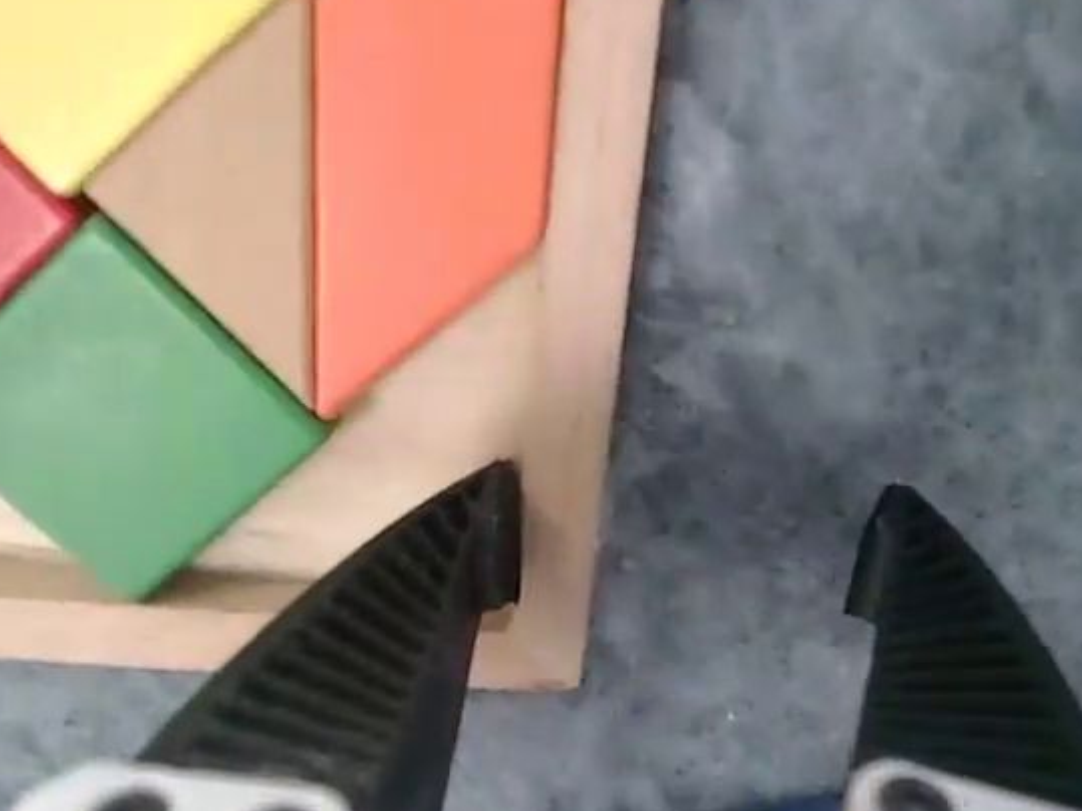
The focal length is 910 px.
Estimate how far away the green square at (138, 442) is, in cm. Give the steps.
Actual size ≈ 3.6 cm
Edges: (0, 311), (226, 525)
Size in the image = √((226 - 0)² + (525 - 311)²) = 311 px
Distance from the camera = focal length · actual size / size in the image = 910 · 3.6 / 311 = 10.5 cm
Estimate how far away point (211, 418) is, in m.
0.11
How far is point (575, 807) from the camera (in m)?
0.14
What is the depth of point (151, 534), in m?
0.12
